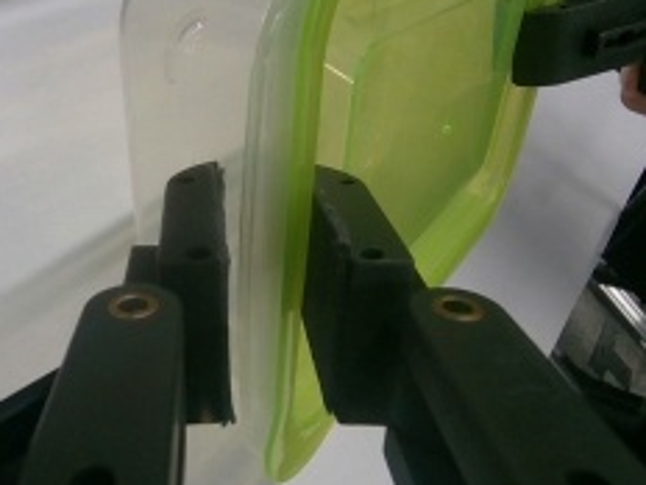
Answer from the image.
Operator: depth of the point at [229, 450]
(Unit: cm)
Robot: About 16.7 centimeters.
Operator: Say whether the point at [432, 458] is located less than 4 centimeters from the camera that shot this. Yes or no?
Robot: No.
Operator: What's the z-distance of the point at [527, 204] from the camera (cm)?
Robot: Close to 32.8 centimeters.
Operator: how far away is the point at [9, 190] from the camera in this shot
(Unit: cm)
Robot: I'd estimate 15.9 centimeters.
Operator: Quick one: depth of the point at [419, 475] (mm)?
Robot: It's roughly 77 millimeters from the lens.
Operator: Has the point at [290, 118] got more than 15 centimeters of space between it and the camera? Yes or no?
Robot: No.
